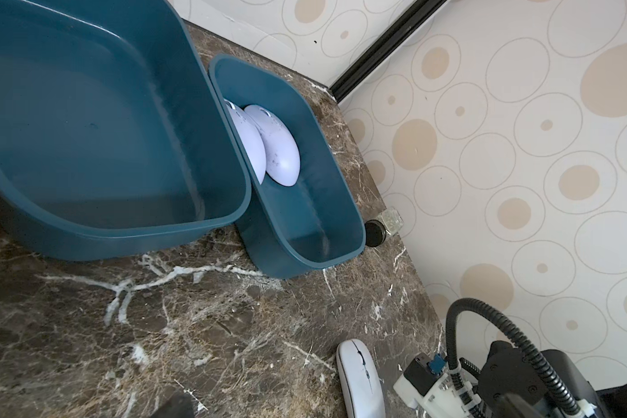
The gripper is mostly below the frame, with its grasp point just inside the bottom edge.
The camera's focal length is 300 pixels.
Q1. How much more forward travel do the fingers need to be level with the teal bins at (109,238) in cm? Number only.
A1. 9.4

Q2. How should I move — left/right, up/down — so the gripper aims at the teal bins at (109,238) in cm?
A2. left 13.3; up 1.1

